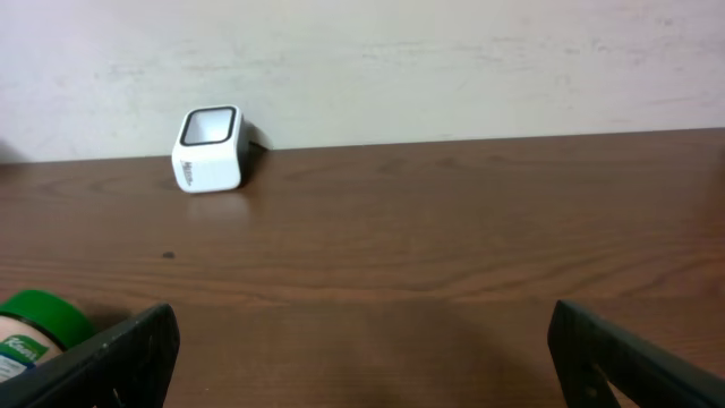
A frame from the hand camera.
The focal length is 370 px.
Query: How far is the jar beyond where the jaws currently end, along the gripper axis (cm)?
Result: 11.8 centimeters
Query: gripper to the jar: go left or go right?
Result: Left
